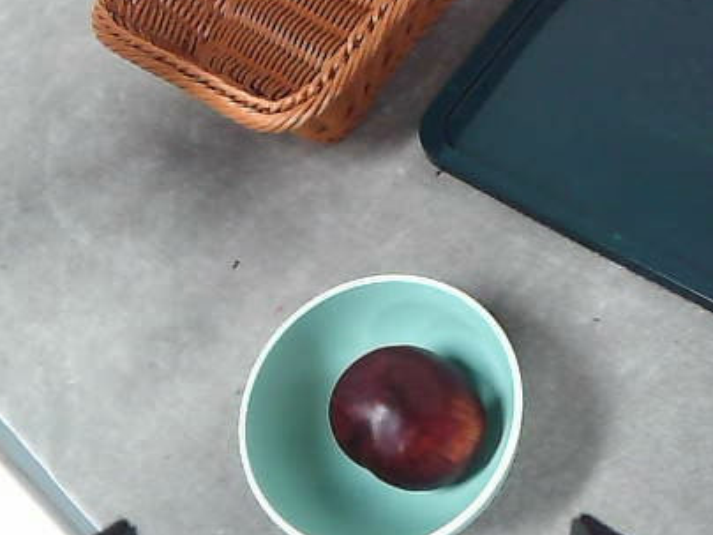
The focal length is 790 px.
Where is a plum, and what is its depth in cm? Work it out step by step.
Position in the image: (406, 415)
Endpoints: (345, 373), (476, 463)
Size in pixels = sqrt((476 - 345)^2 + (463 - 373)^2) = 159 px
True size: about 6.5 cm
Depth = focal length * true size / size in pixels = 790 * 6.5 / 159 = 32.3 cm
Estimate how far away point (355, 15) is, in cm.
46.8
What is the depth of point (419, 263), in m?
0.401
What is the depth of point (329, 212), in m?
0.433
